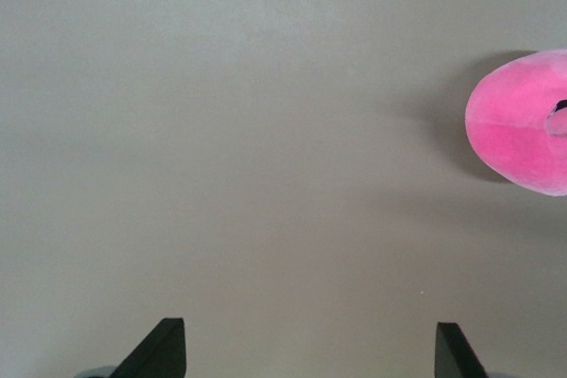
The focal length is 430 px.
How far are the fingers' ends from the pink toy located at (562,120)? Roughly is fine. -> roughly 29 centimeters
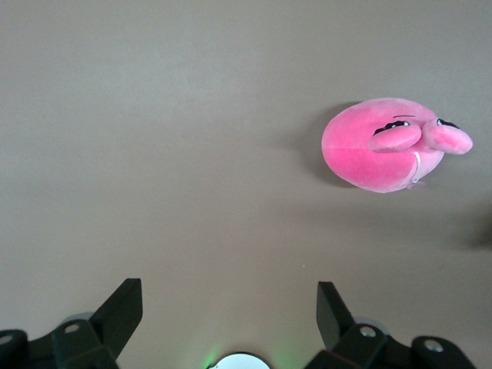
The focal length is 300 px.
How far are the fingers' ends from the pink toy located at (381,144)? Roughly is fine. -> roughly 31 centimeters
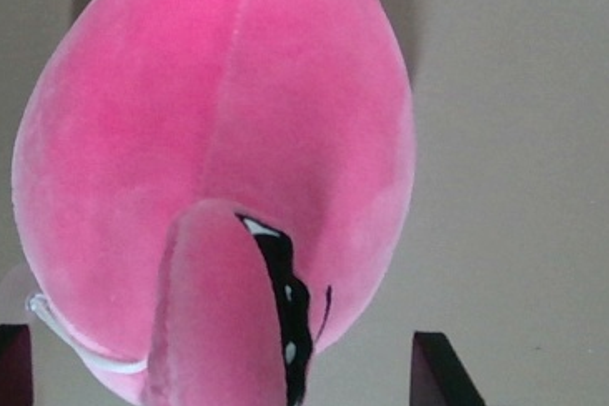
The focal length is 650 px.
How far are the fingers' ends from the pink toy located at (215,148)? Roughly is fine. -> roughly 6 centimeters
